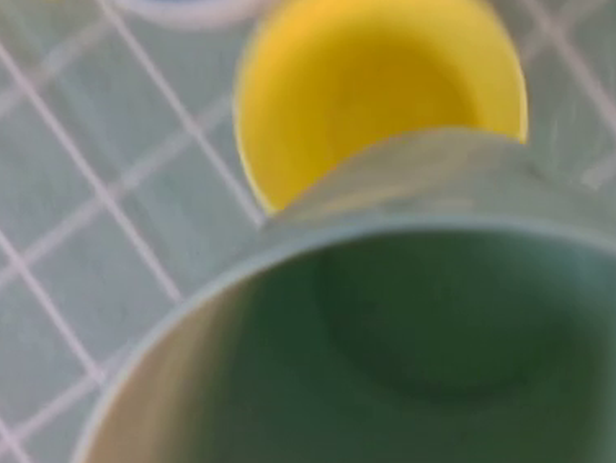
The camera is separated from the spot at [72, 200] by 355 mm.
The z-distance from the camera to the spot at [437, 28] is 308 mm.
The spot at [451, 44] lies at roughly 312 mm from the camera.
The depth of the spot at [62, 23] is 350 mm.
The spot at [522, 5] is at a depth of 332 mm.
